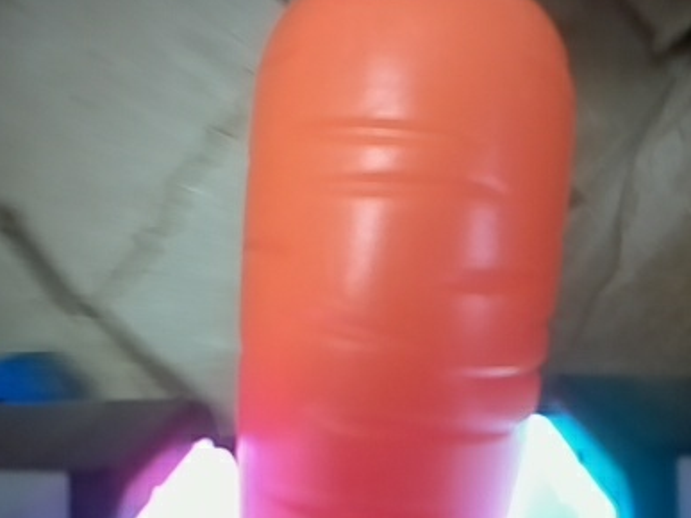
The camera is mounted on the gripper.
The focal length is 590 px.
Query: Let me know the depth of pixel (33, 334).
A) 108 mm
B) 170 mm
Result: B)
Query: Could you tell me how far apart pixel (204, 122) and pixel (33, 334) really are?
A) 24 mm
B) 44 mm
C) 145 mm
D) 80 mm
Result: D)
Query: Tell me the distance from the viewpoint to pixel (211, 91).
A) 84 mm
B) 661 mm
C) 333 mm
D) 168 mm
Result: D)
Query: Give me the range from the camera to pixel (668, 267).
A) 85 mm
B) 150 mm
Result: B)
